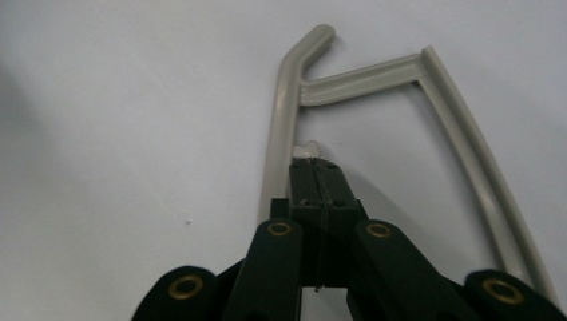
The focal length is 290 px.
From this vantage point, how far off is the spot at (297,254)? Use millimeters. A rough figure will do. Tell me briefly.

61 mm from the camera.

From this vantage point, how far off is the spot at (129,194)? Use millimeters. A rough figure will do. Tell me briefly.

122 mm from the camera.

From this vantage point, how far off is the spot at (266,48)? Use millimeters. A rough figure will do. Tell me briefly.

139 mm from the camera.

From this vantage point, how far off is the spot at (70,51)? Use millimeters. A rough figure will do. Tell me briefly.

146 mm from the camera.

From this vantage point, how far off is the spot at (189,159)? Use millimeters. A rough figure will do. Tell me briefly.

125 mm from the camera.

From this vantage point, how far off is the spot at (158,306)? Use millimeters. A rough figure will do. Tell me briefly.

51 mm from the camera.

